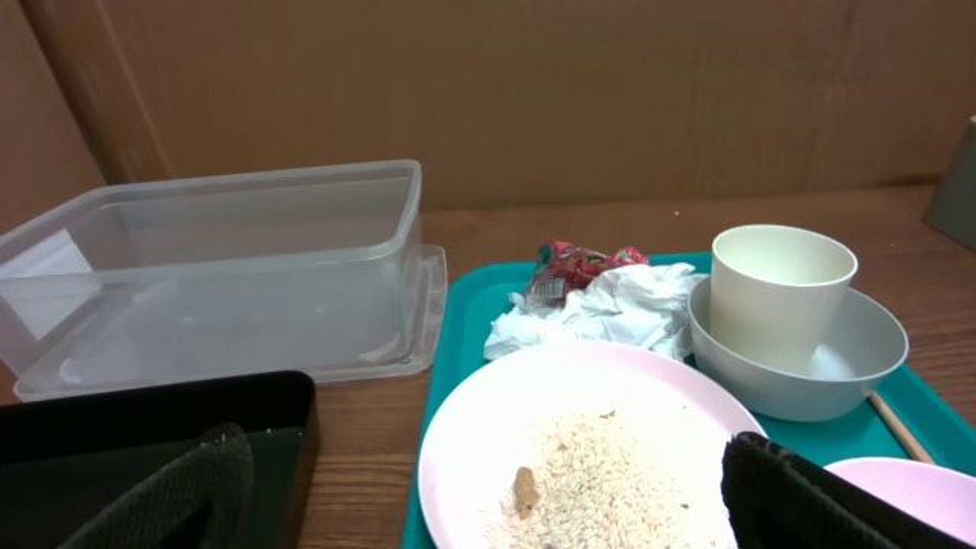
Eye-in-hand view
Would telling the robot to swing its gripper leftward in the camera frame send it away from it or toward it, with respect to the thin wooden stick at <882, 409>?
Away from it
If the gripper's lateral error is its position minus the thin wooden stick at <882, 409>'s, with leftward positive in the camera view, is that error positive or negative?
Positive
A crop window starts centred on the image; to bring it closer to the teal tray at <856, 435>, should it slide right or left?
Right
